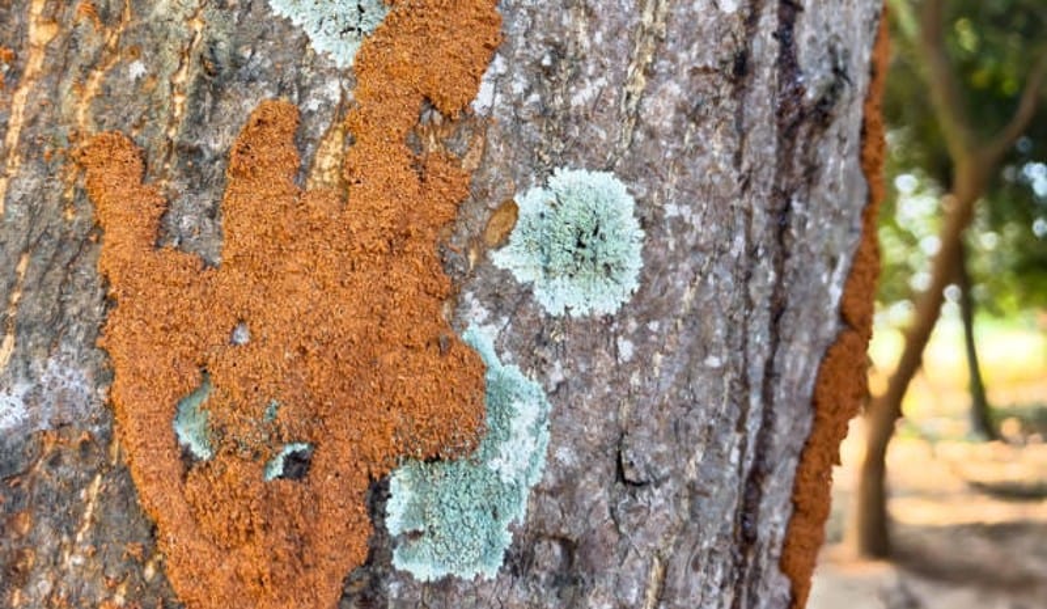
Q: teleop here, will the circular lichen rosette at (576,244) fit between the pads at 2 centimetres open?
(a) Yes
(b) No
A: b
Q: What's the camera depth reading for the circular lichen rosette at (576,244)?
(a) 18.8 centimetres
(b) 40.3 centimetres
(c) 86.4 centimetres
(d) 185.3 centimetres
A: b
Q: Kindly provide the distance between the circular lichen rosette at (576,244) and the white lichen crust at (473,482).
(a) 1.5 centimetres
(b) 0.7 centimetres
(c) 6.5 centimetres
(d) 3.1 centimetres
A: c
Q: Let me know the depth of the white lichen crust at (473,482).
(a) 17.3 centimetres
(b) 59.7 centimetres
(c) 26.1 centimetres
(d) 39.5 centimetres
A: d
